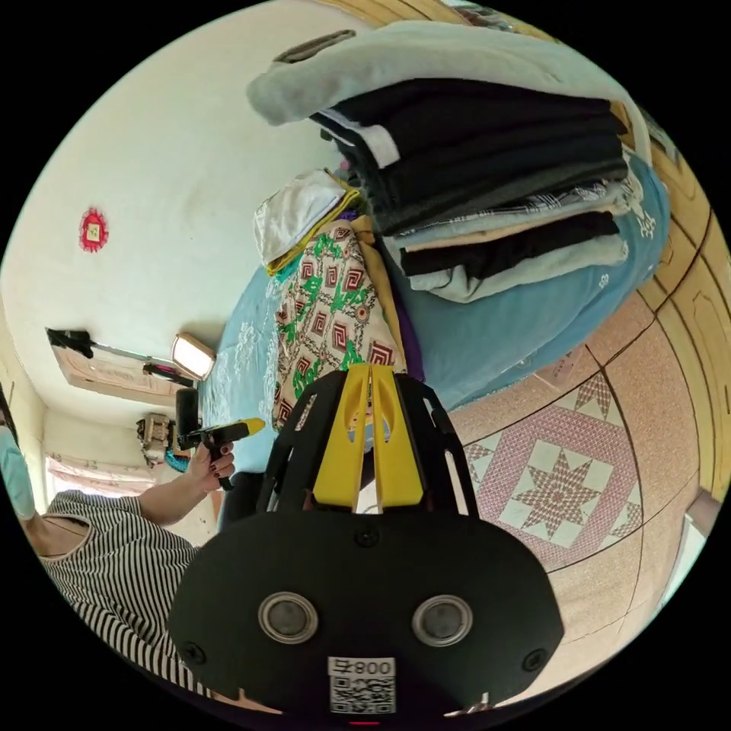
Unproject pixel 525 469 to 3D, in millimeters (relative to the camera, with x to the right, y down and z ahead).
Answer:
(592, 362, 623)

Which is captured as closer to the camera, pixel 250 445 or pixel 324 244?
pixel 324 244

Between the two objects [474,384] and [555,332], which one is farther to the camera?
[474,384]

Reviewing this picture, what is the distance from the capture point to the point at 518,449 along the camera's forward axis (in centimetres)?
65.6

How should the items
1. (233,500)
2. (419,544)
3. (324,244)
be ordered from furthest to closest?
(233,500) > (324,244) > (419,544)

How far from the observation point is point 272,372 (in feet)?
2.231

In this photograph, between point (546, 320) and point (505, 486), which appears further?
point (505, 486)

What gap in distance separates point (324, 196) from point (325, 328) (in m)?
0.403

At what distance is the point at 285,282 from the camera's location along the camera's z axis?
0.687 metres

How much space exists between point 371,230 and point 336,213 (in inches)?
6.82

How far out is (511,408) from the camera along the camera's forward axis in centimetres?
70.0

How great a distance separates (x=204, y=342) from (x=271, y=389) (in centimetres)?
133.0

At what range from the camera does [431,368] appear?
1.038 ft

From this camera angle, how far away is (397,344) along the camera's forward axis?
298mm

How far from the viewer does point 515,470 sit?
64.5 cm

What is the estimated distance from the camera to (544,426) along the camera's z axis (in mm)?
607

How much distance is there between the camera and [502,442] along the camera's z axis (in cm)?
70.0

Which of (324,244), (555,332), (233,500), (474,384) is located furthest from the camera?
(233,500)

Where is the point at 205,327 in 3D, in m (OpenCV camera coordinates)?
(-1.234, -0.348, 1.327)

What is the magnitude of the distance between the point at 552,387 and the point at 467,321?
0.637 meters

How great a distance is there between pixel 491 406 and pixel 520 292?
639mm

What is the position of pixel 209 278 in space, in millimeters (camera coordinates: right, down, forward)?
(-977, -579, 1020)

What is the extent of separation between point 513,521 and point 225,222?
1898mm
